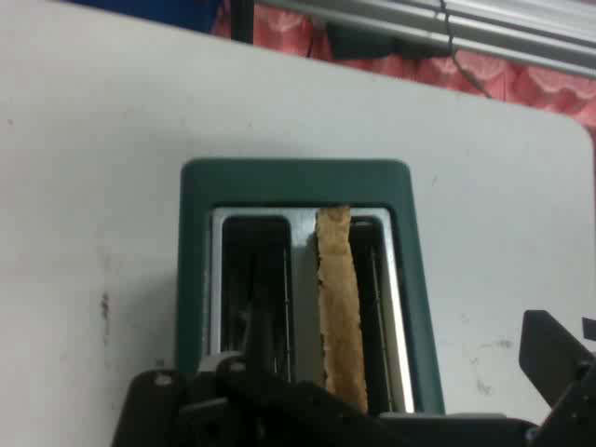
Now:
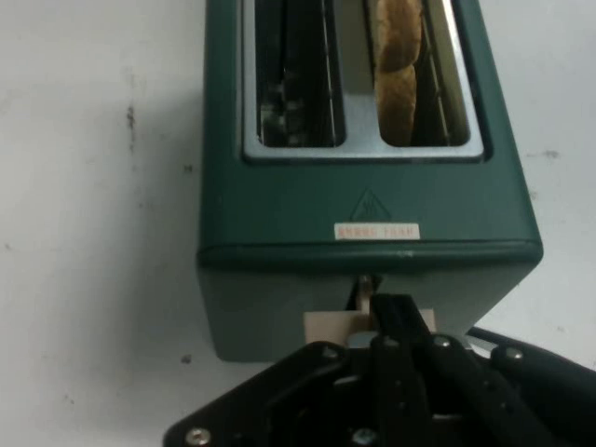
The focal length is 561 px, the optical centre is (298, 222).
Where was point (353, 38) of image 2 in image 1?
[312, 361]
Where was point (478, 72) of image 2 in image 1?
[425, 402]
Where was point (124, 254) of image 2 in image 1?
out of view
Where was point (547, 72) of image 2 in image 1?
[503, 250]
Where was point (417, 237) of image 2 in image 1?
out of view
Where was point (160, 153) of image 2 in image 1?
[132, 345]
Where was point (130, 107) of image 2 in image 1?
[105, 294]
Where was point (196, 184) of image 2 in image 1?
hidden
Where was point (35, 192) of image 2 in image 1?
[10, 393]
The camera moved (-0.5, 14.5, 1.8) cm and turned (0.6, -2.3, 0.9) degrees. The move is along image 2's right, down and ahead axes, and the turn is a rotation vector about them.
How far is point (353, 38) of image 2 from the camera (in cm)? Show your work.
In image 1: (312, 361)
Lens distortion: small
Without the rotation = (312, 361) rotated by (-0.6, 2.3, -0.9) degrees = (337, 367)
Disparity in y = 367 - 38 = 329 px
Pixels from centre = 367 - 222 = 145 px
Depth = (focal length · move down - pixels from centre · move ahead) / disparity = (561 · 14.5 - 145 · 1.8) / 329 = (8134.5 - 261) / 329 = 7873.5 / 329 = 23.9 cm
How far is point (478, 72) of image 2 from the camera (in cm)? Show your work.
In image 1: (425, 402)
Lens distortion: small
Without the rotation = (425, 402) rotated by (-0.6, 2.3, -0.9) degrees = (452, 408)
Disparity in y = 408 - 72 = 336 px
Pixels from centre = 408 - 222 = 186 px
Depth = (focal length · move down - pixels from centre · move ahead) / disparity = (561 · 14.5 - 186 · 1.8) / 336 = (8134.5 - 334.8) / 336 = 7799.7 / 336 = 23.2 cm
